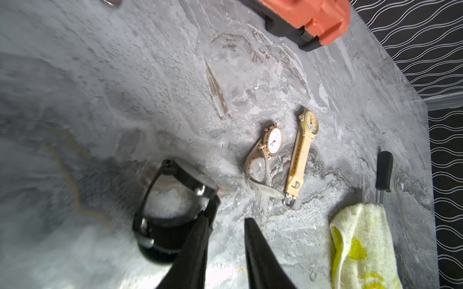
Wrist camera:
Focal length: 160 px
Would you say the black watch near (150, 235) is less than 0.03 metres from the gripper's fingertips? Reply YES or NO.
NO.
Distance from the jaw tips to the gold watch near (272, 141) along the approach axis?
9.1 centimetres.
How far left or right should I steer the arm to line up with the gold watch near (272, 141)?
Right by 4.7 centimetres.
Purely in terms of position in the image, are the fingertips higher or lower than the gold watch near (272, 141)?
Lower.
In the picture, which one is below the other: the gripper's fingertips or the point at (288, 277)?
The point at (288, 277).
